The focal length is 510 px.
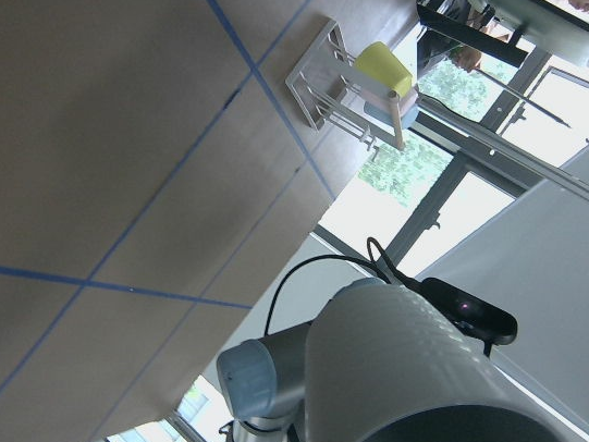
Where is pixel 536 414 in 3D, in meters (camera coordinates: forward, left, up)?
(0.155, -0.072, -0.058)

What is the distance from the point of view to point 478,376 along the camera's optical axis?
0.511ft

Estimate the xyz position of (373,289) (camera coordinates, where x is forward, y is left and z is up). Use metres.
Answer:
(0.213, -0.033, -0.028)

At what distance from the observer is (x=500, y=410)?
0.174 meters

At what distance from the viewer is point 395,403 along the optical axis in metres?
0.146

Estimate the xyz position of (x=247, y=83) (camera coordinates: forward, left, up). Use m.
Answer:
(0.724, 0.068, 0.199)

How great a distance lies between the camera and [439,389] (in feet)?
0.473

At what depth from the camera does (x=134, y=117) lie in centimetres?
56.7

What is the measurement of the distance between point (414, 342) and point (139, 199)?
0.568 metres

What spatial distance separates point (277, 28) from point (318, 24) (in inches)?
4.34

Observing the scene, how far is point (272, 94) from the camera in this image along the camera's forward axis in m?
0.793

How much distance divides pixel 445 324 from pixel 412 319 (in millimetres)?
15

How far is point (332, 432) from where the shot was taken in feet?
0.512

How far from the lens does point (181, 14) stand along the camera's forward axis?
21.13 inches

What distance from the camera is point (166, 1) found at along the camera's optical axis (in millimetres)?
508

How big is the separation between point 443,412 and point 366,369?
1.68 inches

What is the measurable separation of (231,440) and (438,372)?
679 millimetres
